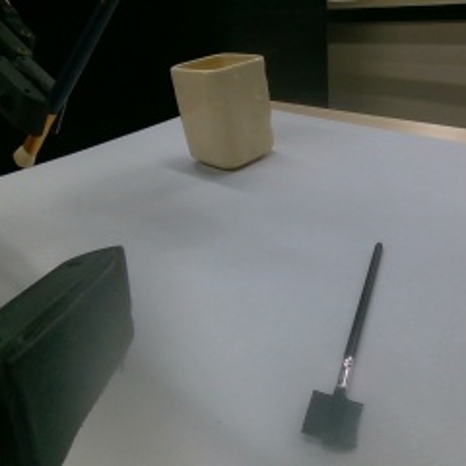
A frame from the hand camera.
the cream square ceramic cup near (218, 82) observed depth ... 17 inches
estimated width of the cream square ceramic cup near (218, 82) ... 4 inches
